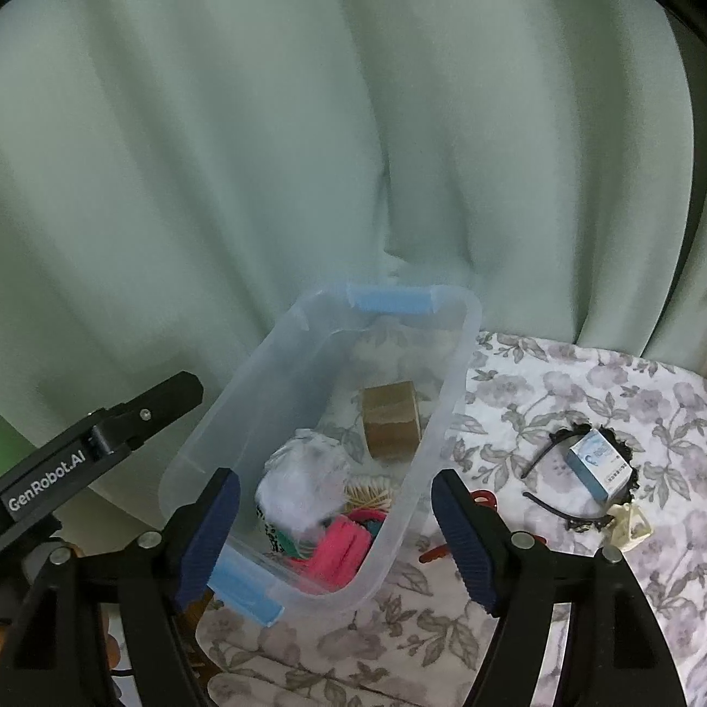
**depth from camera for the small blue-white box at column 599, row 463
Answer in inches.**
About 10.0 inches.

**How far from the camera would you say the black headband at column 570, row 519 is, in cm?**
The black headband at column 570, row 519 sits about 25.1 centimeters away.

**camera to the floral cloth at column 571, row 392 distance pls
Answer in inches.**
It's about 13.6 inches away.

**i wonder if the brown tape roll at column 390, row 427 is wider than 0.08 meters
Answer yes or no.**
no

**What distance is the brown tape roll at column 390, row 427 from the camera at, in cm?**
Around 33.3 centimeters.

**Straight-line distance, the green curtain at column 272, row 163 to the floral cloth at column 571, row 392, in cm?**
Roughly 45.0 centimeters.

